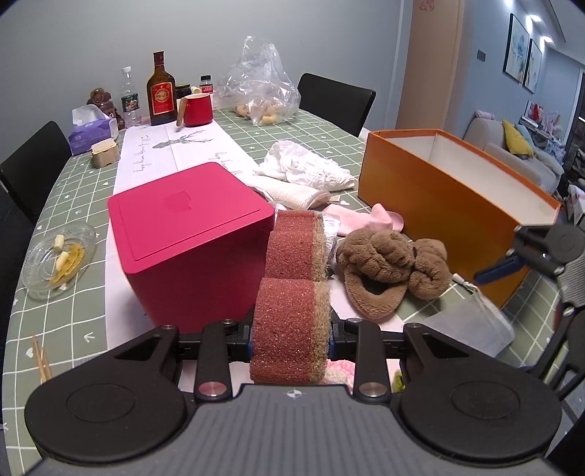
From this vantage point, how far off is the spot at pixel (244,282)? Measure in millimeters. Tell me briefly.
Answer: Roughly 219 mm.
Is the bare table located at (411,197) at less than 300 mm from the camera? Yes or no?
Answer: I can't see the bare table here.
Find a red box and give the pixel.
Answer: (190,234)
